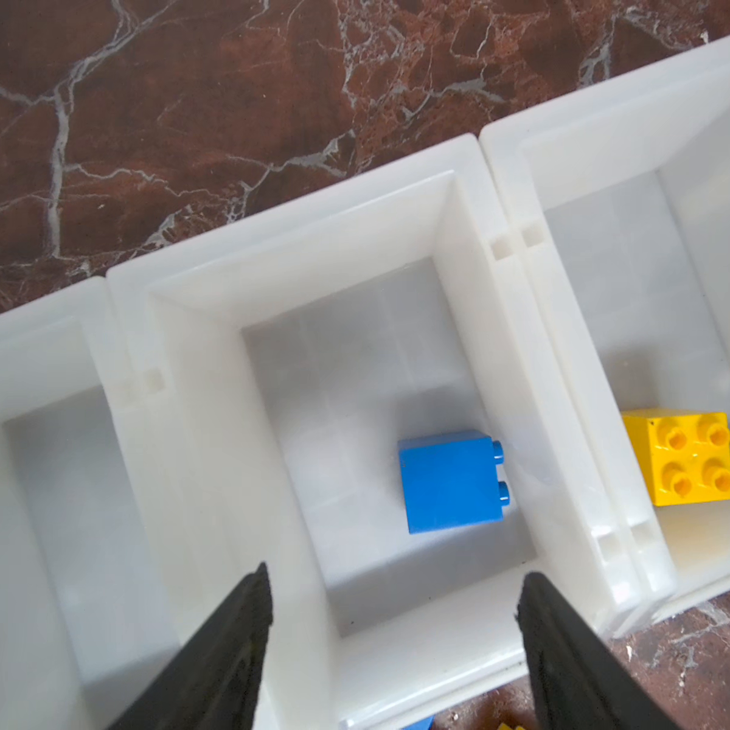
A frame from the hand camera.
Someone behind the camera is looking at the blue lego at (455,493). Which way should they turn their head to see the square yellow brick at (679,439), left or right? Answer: right
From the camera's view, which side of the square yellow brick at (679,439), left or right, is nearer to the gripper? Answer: left
